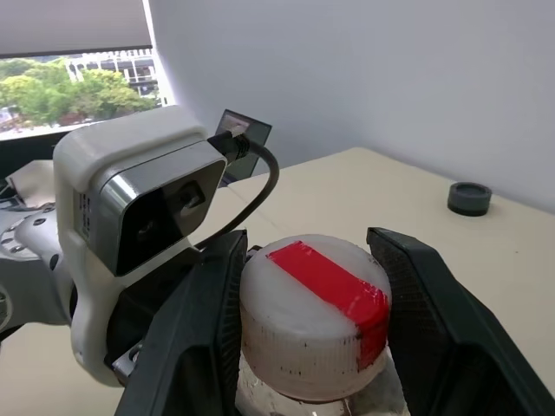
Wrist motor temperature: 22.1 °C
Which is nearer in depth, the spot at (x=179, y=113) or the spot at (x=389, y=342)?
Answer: the spot at (x=389, y=342)
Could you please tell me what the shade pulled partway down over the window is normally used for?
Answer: Blocking or reducing sunlight
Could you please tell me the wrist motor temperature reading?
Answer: 22.1 °C
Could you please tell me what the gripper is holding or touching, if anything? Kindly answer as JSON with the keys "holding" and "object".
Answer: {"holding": true, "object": "white ridged cap with a strip of red tape"}
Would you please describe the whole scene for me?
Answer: Two black gripper fingers hold a white ridged cap marked with red tape, above a pale tabletop. A small black round object sits on the table near a plain light wall, and a white and grey robotic device with a black cable is at the left. Green trees and a building are visible through the window behind it.
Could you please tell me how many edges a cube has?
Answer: 12 edges
